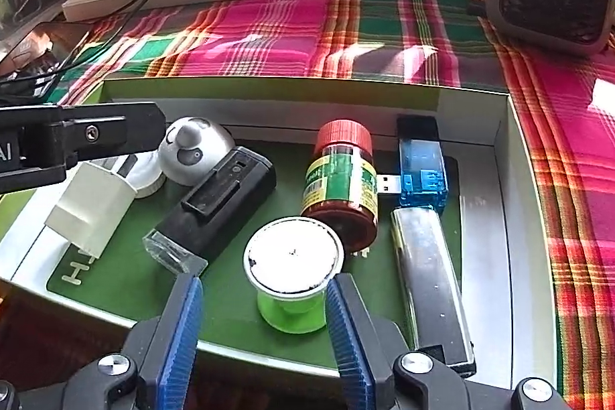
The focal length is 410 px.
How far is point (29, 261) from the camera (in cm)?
19.5
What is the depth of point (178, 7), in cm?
42.5
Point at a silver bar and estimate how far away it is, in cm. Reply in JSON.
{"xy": [431, 289], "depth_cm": 14.3}
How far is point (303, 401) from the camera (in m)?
0.133
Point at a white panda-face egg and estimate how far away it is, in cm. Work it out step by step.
Position in the image: (194, 148)
Edges: (167, 178), (213, 122)
Apparent size = sqrt((213 - 167)^2 + (178 - 122)^2) = 72 px
Real size ≈ 3.9 cm
Depth = focal length * real size / apparent size = 410 * 3.9 / 72 = 22.2 cm
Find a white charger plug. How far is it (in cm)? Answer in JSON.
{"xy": [88, 210], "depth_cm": 18.3}
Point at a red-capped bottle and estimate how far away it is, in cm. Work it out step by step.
Position in the image: (339, 181)
Edges: (305, 186), (377, 188)
Apparent size = sqrt((377 - 305)^2 + (188 - 186)^2) = 72 px
Real size ≈ 3.0 cm
Depth = focal length * real size / apparent size = 410 * 3.0 / 72 = 17.1 cm
